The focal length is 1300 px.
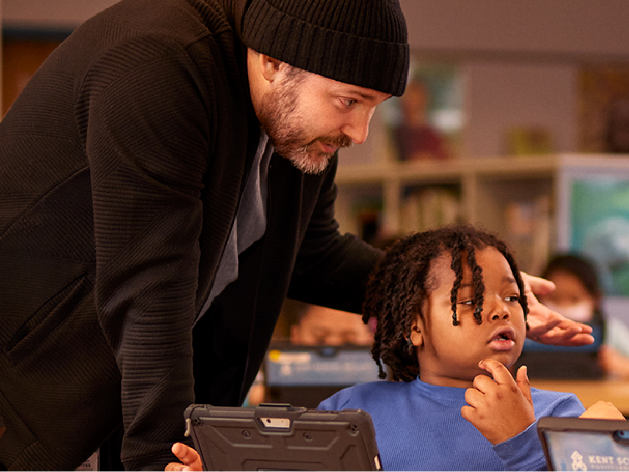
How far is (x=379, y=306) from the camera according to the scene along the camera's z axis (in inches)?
72.0

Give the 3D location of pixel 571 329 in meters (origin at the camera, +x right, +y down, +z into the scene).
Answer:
(0.36, 0.13, 1.80)

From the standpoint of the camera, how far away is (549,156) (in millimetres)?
5454

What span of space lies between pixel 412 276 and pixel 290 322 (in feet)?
7.14

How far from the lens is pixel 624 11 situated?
23.9 feet

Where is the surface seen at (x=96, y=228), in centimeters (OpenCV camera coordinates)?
(-23, -1, 146)

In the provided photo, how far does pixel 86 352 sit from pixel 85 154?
0.25 meters

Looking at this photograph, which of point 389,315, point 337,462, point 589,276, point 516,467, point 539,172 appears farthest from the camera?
point 539,172

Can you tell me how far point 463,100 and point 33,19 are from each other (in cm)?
224

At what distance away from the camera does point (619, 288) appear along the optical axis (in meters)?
5.19

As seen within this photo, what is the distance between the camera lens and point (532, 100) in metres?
7.26

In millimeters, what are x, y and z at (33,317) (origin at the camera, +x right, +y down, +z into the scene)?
(-335, 99, 1655)

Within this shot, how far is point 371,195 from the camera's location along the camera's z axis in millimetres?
6202

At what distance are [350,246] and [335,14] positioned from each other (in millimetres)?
570

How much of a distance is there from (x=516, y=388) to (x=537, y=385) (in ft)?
6.55

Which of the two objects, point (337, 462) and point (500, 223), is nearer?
point (337, 462)

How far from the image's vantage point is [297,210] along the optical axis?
70.0 inches

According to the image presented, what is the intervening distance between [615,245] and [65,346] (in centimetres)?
385

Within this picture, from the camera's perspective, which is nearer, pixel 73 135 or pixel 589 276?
pixel 73 135

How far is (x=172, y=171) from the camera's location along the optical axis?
144 cm

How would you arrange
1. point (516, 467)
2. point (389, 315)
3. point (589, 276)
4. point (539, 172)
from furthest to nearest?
1. point (539, 172)
2. point (589, 276)
3. point (389, 315)
4. point (516, 467)

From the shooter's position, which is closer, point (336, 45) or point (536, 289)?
point (336, 45)

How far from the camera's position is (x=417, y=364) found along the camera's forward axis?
5.87 feet
